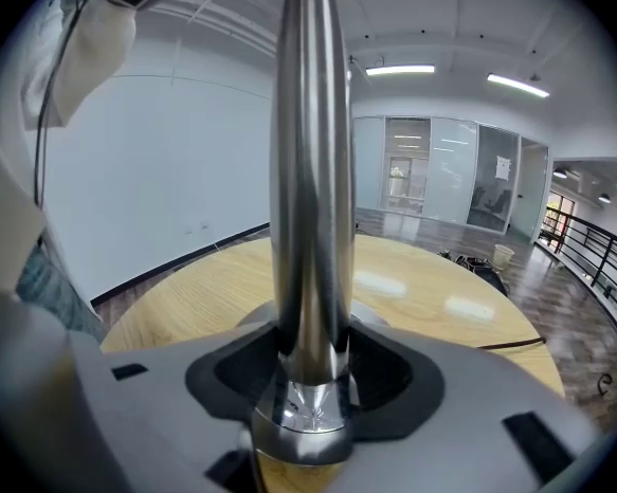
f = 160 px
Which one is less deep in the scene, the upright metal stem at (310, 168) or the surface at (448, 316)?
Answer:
The upright metal stem at (310, 168), it seems.
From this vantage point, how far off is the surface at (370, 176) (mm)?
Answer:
Its depth is about 3819 mm.
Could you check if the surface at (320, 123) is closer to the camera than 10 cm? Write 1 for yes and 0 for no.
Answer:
1
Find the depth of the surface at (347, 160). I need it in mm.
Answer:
Depth: 63 mm.
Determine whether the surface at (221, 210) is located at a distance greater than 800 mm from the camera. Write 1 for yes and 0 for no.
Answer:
1
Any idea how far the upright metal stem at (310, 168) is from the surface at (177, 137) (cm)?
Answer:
Approximately 226.5 cm.
